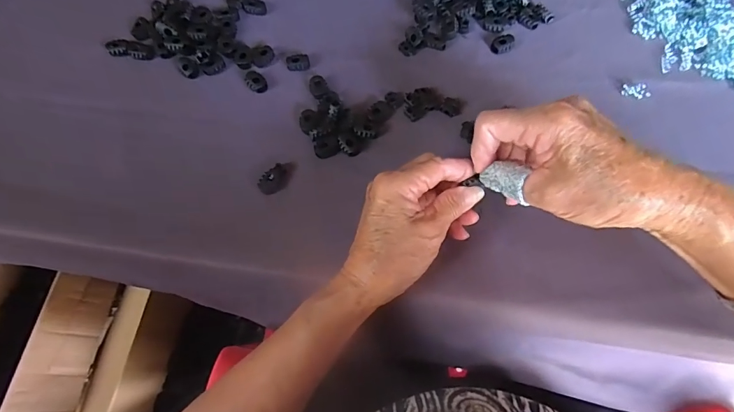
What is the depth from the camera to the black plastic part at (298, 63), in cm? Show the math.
Edges: (285, 62), (310, 62)
Real size across the view ≈ 2.4 cm
Size in pixels = 310 − 285 = 25 px
Focal length ≈ 390 px
Depth = focal length × real size / size in pixels = 390 × 2.4 / 25 = 37.4 cm
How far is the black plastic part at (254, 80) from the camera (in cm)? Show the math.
Edges: (244, 81), (267, 81)
Real size across the view ≈ 2.1 cm
Size in pixels = 267 − 244 = 23 px
Depth = focal length × real size / size in pixels = 390 × 2.1 / 23 = 35.6 cm
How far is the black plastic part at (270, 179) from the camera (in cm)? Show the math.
Edges: (259, 190), (287, 169)
Real size across the view ≈ 3.0 cm
Size in pixels = √((287 − 259)² + (190 − 169)²) = 35 px
Depth = focal length × real size / size in pixels = 390 × 3.0 / 35 = 33.4 cm
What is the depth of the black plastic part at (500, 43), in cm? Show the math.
Edges: (490, 43), (514, 43)
Real size across the view ≈ 2.3 cm
Size in pixels = 514 − 490 = 24 px
Depth = focal length × real size / size in pixels = 390 × 2.3 / 24 = 37.4 cm
